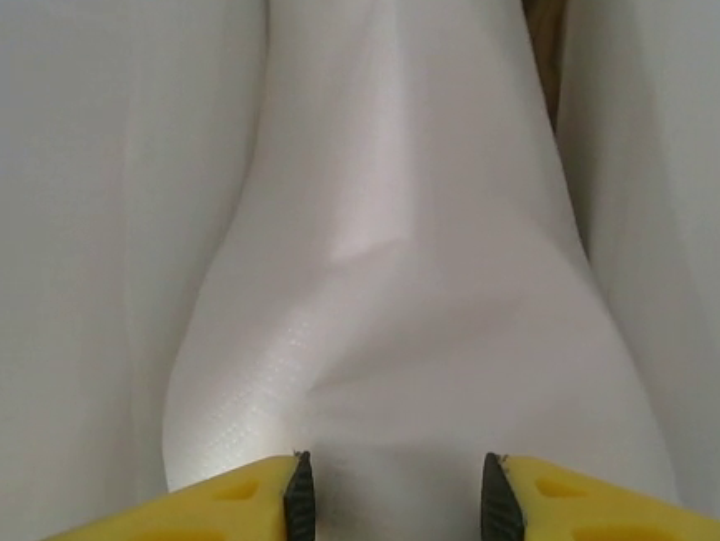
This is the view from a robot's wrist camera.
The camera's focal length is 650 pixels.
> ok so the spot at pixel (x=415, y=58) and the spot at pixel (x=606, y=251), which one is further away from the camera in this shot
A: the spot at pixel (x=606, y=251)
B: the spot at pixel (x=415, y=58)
A
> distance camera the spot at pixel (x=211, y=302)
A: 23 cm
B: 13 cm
B
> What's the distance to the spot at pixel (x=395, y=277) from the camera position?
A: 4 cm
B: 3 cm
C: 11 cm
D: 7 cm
C
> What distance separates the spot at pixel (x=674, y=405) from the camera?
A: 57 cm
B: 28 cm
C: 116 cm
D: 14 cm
D
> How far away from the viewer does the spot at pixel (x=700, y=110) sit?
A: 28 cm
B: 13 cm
B
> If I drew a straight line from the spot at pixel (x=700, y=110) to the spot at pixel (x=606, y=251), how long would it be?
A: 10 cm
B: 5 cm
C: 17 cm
B
